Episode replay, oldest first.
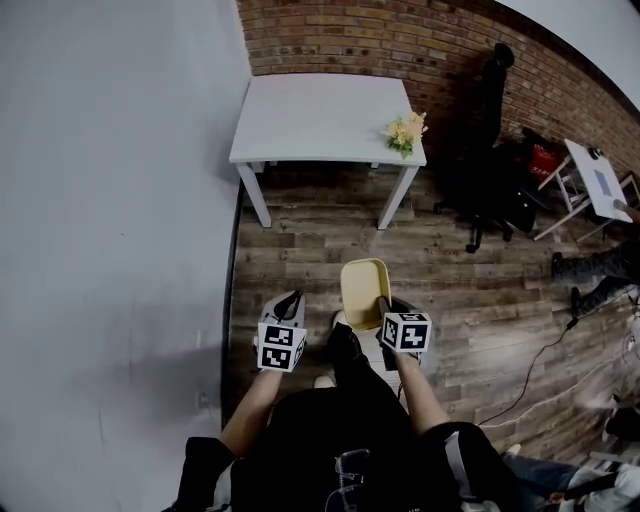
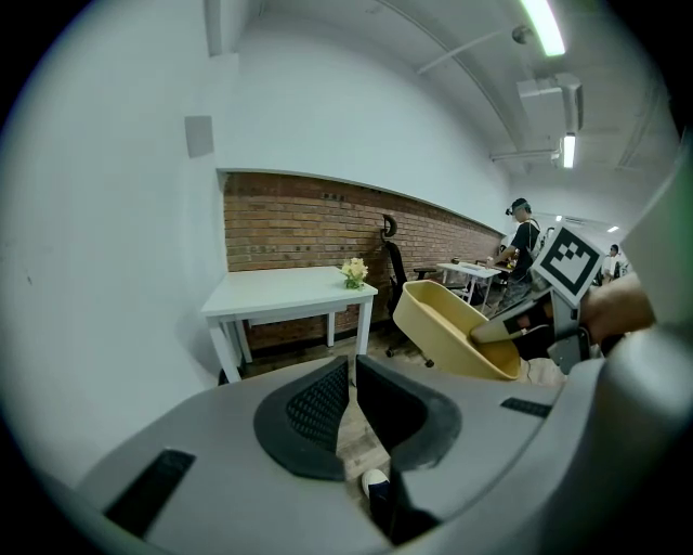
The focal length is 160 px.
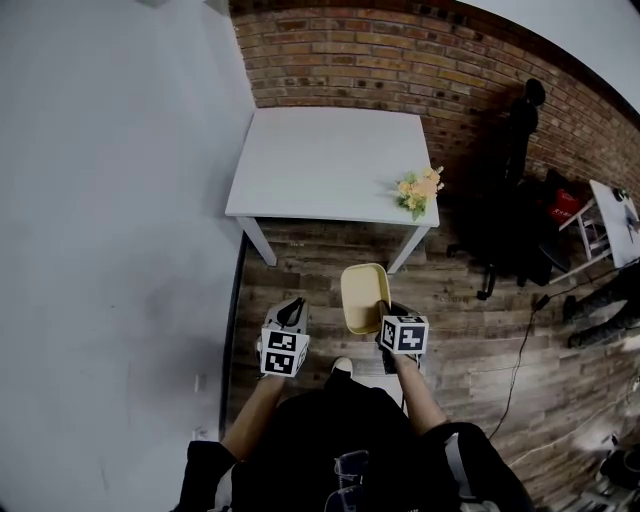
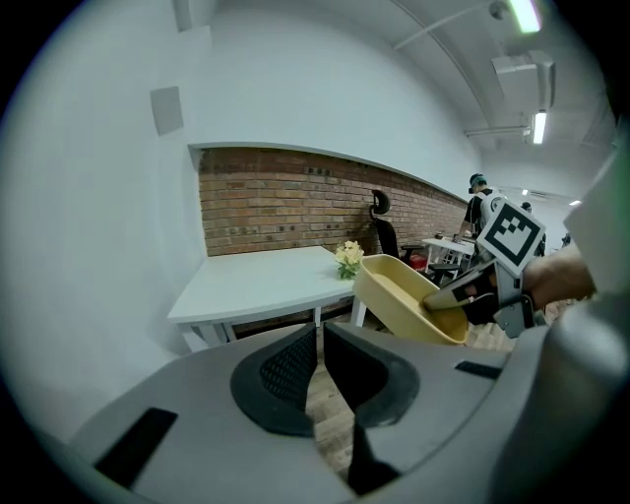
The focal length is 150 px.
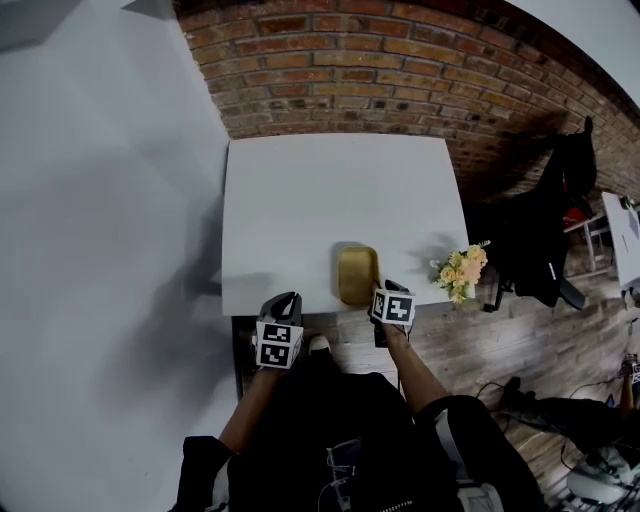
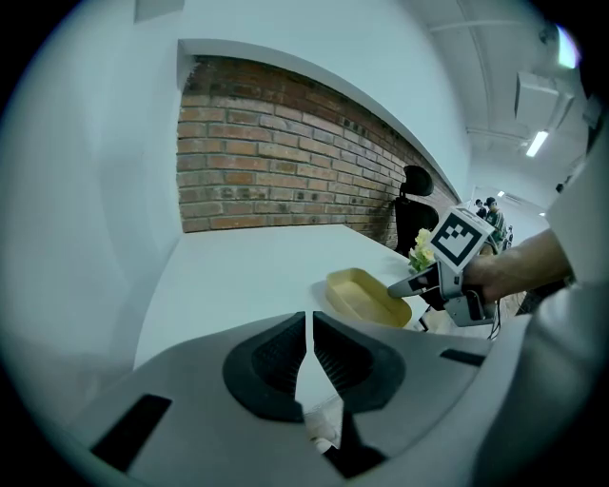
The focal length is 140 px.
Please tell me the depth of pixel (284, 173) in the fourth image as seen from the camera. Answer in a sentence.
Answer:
It's roughly 0.92m from the lens.
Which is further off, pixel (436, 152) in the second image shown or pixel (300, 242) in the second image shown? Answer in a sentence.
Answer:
The farther one is pixel (436, 152) in the second image shown.
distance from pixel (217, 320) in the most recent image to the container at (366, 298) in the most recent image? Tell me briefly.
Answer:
Best guess: 0.31m.
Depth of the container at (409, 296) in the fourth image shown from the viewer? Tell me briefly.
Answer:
Looks like 0.23m.
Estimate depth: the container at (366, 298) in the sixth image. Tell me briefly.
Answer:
0.30m from the camera.
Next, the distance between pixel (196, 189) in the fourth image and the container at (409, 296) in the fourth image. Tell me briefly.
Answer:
roughly 1.09m
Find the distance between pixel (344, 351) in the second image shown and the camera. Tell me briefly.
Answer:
Approximately 1.42m.
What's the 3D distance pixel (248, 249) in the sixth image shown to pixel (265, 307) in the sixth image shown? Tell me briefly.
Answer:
0.24m or so.
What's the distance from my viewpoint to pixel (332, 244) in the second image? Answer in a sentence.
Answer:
Pixel (332, 244) in the second image sits about 1.32m away.
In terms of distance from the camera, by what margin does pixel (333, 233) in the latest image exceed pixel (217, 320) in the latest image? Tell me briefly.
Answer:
0.47m more distance.
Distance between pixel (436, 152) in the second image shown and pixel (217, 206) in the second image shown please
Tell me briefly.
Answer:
Estimated: 2.16m.
